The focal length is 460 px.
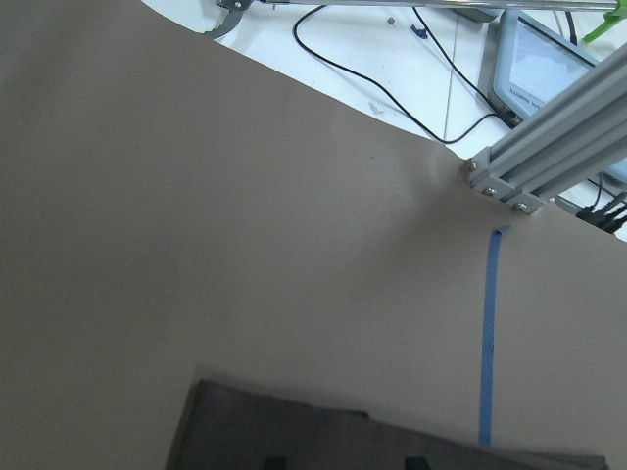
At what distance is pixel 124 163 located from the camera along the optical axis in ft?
0.924

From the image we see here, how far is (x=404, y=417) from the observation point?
0.288 meters

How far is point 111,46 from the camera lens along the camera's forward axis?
12.18 inches

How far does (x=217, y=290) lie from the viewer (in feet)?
0.898

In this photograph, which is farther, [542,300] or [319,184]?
[542,300]

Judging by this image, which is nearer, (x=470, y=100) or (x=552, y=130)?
(x=552, y=130)

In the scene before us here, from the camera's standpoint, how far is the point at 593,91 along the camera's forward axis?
288 millimetres

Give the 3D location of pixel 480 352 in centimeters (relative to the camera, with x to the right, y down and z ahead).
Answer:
(12.1, 8.4, 33.0)

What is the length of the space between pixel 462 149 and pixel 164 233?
41.0cm

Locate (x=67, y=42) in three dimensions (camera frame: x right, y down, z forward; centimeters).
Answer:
(-16.2, -12.8, 29.8)

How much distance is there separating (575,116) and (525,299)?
146mm

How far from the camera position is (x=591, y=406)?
0.350m

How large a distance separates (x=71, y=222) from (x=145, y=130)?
0.254ft

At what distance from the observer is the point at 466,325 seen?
334 millimetres

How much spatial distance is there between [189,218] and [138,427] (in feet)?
0.397

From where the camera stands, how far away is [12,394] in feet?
0.709

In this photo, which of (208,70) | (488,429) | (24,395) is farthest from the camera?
(208,70)

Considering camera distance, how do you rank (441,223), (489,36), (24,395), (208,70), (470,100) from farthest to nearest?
(489,36), (470,100), (441,223), (208,70), (24,395)

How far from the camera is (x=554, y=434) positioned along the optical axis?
0.328 metres

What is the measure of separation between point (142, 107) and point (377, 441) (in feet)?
0.853

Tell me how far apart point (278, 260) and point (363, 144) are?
12.8 centimetres

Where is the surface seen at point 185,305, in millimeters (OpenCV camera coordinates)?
(-74, 39, 263)

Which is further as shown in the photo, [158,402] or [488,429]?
[488,429]
